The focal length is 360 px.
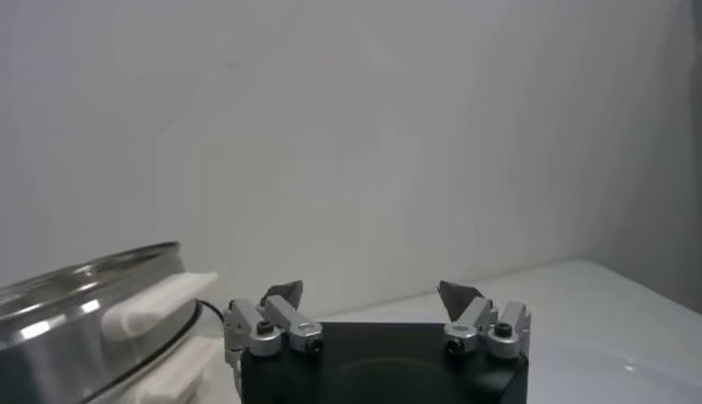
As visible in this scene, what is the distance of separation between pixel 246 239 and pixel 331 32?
37.6cm

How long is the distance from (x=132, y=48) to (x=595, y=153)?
78.8 centimetres

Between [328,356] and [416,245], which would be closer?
[328,356]

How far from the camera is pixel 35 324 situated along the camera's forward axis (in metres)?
0.219

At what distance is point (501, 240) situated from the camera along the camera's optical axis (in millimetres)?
598

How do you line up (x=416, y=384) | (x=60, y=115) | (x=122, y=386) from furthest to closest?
1. (x=60, y=115)
2. (x=122, y=386)
3. (x=416, y=384)

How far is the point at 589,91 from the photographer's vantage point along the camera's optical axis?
1.809 ft

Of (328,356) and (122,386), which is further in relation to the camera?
(122,386)

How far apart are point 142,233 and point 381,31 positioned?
548mm

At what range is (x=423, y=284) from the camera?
0.618 metres

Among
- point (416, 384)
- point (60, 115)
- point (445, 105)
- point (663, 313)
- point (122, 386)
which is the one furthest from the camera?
point (60, 115)

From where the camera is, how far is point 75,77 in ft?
2.055

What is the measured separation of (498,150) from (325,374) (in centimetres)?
52.8

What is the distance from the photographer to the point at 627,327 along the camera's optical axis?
1.305ft

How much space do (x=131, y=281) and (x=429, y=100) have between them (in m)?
0.474

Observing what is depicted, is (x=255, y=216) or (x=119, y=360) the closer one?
(x=119, y=360)

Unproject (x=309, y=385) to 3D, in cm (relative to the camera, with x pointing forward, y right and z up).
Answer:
(12.2, -1.6, -6.2)

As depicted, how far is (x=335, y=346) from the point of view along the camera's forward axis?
5.76 inches

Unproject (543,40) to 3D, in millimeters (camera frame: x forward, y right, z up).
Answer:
(545, 288, 250)

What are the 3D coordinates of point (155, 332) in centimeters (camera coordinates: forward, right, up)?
(27.7, -15.6, -10.0)

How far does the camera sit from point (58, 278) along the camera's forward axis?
1.444ft

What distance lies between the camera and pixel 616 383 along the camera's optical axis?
32.5 centimetres

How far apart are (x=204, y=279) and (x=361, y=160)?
1.138 ft
